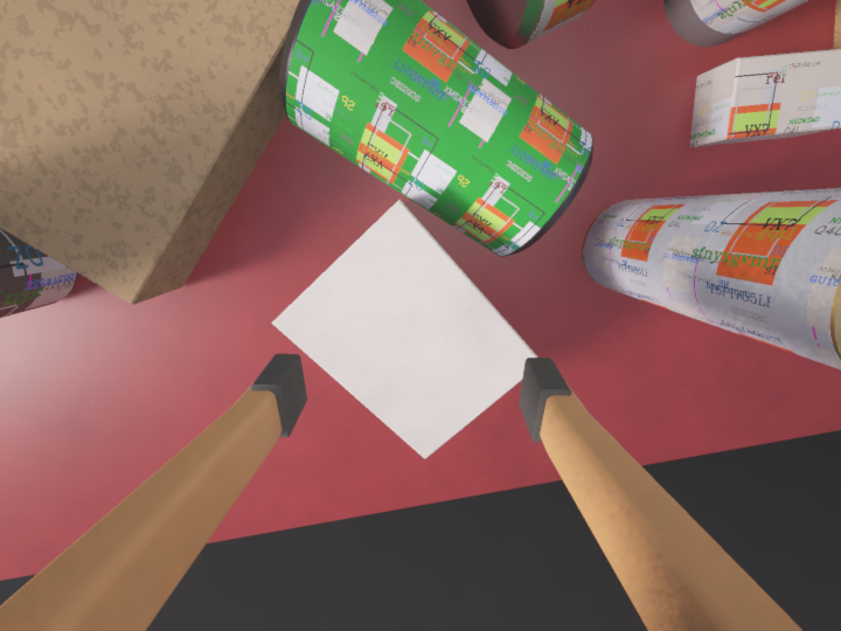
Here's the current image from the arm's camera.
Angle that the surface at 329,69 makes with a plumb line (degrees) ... 67
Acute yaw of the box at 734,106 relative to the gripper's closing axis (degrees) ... 6
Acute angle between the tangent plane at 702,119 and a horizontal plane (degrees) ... 90
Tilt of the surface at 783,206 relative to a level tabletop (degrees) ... 90
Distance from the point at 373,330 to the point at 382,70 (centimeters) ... 9.5
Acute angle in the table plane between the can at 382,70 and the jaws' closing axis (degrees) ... 31
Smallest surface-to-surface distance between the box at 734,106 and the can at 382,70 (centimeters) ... 8.2
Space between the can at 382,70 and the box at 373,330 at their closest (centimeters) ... 0.4
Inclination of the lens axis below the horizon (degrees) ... 73
